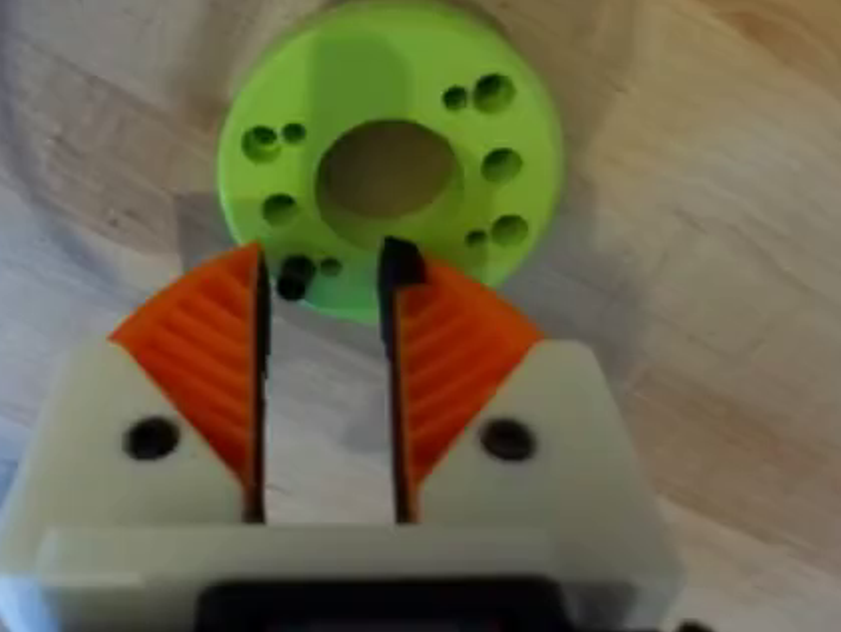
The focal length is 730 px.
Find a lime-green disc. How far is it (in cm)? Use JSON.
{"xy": [395, 58], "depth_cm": 19.4}
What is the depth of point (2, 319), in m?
0.241
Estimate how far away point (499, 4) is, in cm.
18.8
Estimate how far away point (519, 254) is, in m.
0.212
